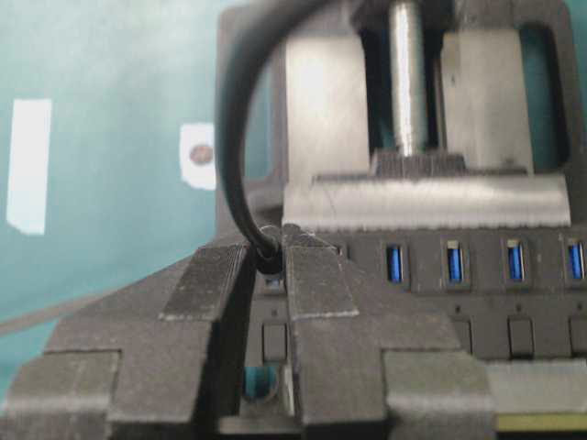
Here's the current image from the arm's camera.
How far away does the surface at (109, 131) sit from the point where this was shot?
~27 centimetres
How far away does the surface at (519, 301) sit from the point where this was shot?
~20 centimetres
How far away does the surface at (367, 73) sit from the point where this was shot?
~27 centimetres
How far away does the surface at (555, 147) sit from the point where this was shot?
~27 centimetres
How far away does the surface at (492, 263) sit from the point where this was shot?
~20 centimetres
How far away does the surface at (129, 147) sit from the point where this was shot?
~27 centimetres
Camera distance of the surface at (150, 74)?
~28 centimetres
